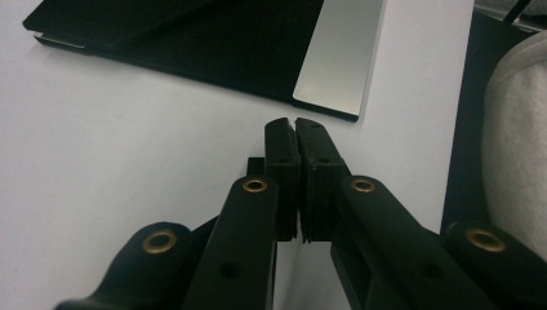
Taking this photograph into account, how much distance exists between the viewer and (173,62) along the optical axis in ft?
0.43

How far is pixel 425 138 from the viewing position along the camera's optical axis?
0.379ft

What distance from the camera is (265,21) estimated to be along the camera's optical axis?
0.14 m

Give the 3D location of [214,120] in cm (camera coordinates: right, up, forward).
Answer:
(-2.5, 1.5, 12.0)

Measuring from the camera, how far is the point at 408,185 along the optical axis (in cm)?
10.8

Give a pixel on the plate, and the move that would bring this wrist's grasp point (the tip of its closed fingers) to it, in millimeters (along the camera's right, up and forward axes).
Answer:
(213, 44), offset (-34, 49, 27)

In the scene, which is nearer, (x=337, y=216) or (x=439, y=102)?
(x=337, y=216)

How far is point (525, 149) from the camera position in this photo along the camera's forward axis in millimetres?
156

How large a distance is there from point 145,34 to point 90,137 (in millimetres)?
56

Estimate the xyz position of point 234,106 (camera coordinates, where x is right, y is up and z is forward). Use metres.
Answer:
(-0.017, 0.021, 0.123)

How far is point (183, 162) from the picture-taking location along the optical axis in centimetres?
11.2

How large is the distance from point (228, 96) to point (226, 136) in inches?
0.80

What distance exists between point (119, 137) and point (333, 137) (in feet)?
0.29

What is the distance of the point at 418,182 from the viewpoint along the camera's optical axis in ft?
0.35

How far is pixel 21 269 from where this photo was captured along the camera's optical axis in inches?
3.78

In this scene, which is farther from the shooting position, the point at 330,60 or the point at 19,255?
the point at 330,60

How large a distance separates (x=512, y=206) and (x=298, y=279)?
136mm

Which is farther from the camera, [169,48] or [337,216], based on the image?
[169,48]
